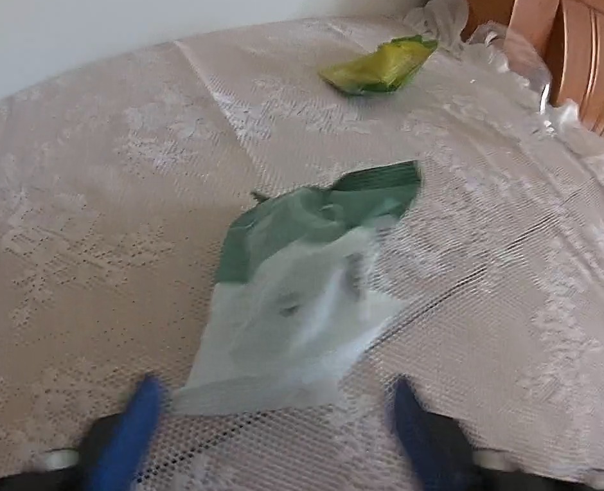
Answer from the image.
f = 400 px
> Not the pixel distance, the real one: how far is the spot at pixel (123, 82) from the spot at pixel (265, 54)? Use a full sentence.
The straight-line distance between the spot at pixel (123, 82) and the spot at pixel (265, 54) is 0.112 m.
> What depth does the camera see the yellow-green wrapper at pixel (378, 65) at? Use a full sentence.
The camera is separated from the yellow-green wrapper at pixel (378, 65) by 0.257 m.
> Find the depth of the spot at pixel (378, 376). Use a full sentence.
The range from the camera to the spot at pixel (378, 376) is 0.148 m.
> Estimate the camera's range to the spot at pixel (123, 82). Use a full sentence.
Measured from the camera, the spot at pixel (123, 82) is 0.245 m away.
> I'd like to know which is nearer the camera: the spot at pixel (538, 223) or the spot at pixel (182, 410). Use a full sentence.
When the spot at pixel (538, 223) and the spot at pixel (182, 410) are compared by distance to the camera, the closer is the spot at pixel (182, 410).
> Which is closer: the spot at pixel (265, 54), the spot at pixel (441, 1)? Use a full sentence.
In this photo, of the spot at pixel (265, 54) and the spot at pixel (441, 1), the one closer to the camera is the spot at pixel (265, 54).
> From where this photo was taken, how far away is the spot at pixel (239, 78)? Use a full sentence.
The spot at pixel (239, 78) appears at a camera distance of 0.260 m.
